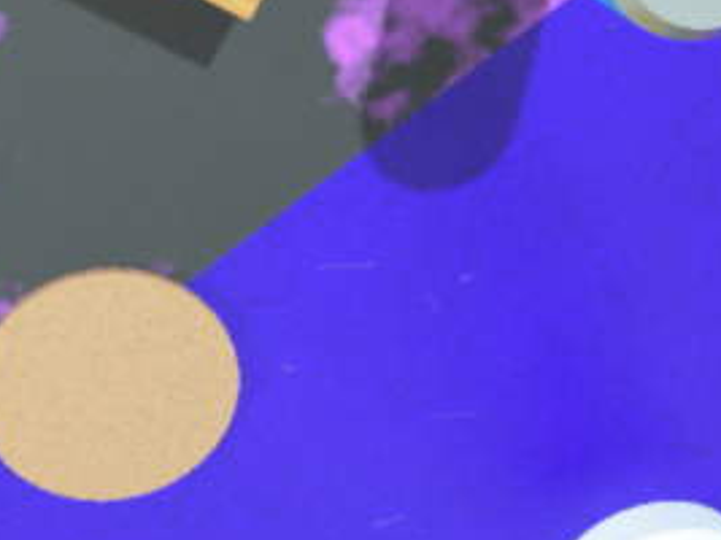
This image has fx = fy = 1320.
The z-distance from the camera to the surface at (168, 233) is 45 centimetres.
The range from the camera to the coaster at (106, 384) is 47 centimetres.
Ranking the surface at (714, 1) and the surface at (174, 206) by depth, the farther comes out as the surface at (174, 206).
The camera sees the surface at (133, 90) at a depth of 42 centimetres.
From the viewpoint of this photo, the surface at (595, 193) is 49 centimetres away.
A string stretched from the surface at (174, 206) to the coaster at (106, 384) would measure 7 centimetres.
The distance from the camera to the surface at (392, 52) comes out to 44 centimetres.
